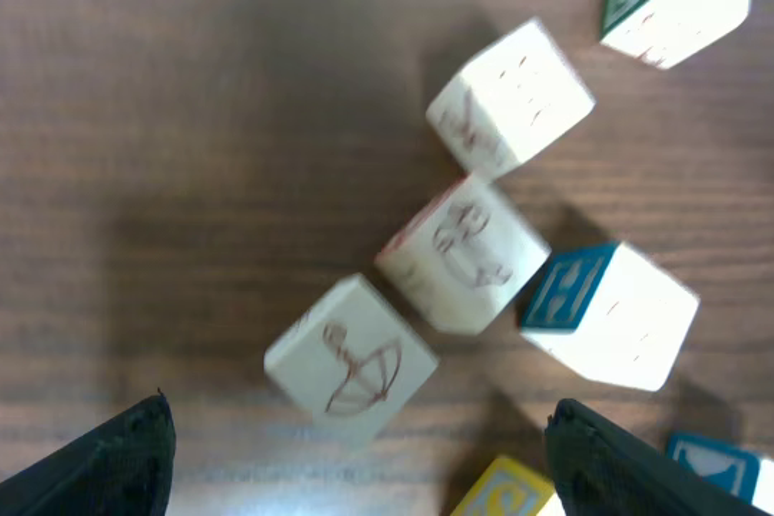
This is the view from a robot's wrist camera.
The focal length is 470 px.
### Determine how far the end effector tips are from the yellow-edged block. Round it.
About 6 cm.

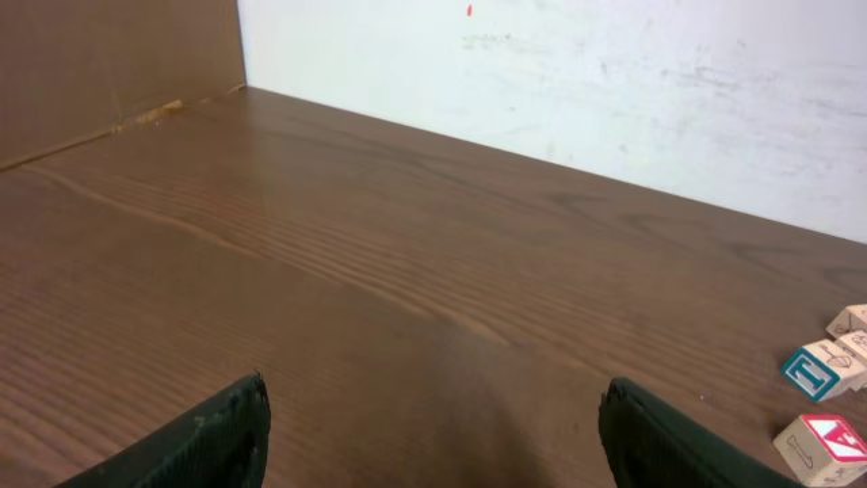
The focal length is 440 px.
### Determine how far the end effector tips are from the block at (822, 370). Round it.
About 35 cm.

